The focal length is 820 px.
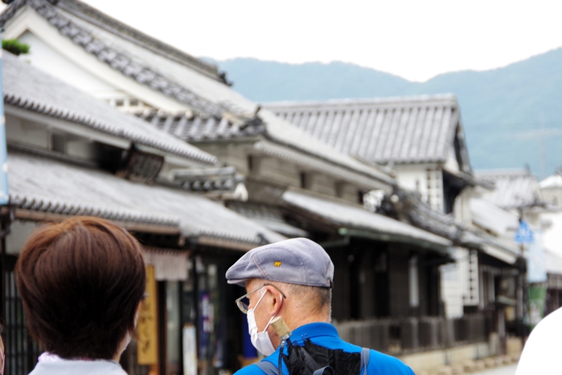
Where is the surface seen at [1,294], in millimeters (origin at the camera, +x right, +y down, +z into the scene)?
(-2774, 1065, 8156)

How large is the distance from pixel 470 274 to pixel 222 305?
19375 millimetres

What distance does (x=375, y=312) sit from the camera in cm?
2242

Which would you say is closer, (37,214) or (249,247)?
(37,214)

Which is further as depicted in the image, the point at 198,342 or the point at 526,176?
the point at 526,176

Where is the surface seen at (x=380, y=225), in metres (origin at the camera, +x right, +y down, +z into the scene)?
(2.35, 0.90, 19.44)

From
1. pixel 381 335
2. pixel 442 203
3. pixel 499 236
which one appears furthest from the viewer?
pixel 499 236

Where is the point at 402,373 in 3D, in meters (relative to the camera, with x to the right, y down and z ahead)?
(0.45, 0.70, 3.07)

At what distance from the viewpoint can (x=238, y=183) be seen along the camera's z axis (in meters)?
13.6

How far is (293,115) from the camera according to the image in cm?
3328

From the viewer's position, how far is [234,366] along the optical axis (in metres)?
14.9

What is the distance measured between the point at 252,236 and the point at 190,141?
371cm

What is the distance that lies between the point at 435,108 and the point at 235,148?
58.0ft

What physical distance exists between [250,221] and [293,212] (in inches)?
133

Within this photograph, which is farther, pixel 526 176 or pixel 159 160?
pixel 526 176

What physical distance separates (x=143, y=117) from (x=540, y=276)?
705 inches

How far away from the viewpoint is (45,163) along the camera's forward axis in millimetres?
10258

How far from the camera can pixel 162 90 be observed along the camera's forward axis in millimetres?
15867

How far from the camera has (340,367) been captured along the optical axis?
2.99 meters

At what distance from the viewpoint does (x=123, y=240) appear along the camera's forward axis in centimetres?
244

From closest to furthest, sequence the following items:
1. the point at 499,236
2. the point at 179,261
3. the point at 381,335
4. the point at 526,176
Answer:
the point at 179,261 < the point at 381,335 < the point at 499,236 < the point at 526,176

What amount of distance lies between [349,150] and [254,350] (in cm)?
1643

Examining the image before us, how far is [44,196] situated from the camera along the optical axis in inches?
311
